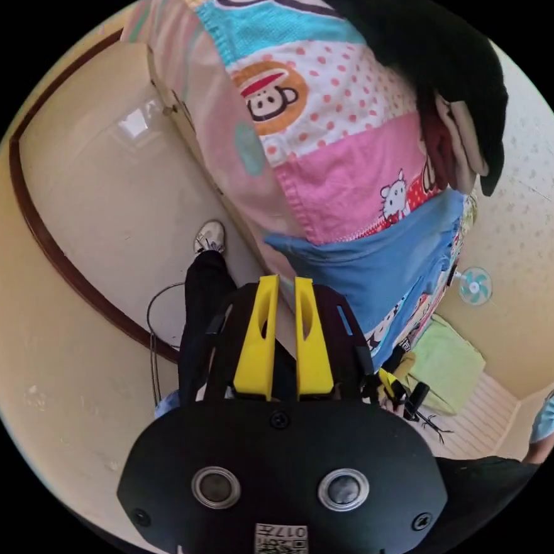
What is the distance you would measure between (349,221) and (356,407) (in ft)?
0.672

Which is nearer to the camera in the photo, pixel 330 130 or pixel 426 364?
pixel 330 130

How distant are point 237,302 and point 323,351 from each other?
0.180 ft

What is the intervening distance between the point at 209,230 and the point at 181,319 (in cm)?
55.5

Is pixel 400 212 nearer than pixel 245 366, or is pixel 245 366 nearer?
pixel 245 366

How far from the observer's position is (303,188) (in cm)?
18.1

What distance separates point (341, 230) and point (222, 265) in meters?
0.555

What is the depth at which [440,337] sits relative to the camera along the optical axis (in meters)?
1.649

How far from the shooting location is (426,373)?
1.528 meters

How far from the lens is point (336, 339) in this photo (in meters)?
0.077

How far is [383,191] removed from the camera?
0.647ft

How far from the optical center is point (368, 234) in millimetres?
221

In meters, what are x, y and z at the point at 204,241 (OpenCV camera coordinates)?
(-0.321, -0.154, 0.735)

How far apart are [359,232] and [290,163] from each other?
0.124 m

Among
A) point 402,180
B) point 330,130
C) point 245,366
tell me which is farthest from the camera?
point 402,180

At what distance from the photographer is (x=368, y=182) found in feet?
0.601

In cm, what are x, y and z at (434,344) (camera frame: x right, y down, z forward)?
(207.1, 89.4, 165.1)

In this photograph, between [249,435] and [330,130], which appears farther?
[330,130]

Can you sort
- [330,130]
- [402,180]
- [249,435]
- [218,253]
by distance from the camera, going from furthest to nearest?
[218,253] → [402,180] → [330,130] → [249,435]

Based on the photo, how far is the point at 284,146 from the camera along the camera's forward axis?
151 millimetres

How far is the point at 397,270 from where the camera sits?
0.287 meters

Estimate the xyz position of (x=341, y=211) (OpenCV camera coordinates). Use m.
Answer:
(0.077, -0.079, 0.195)

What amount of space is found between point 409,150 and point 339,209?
197 mm
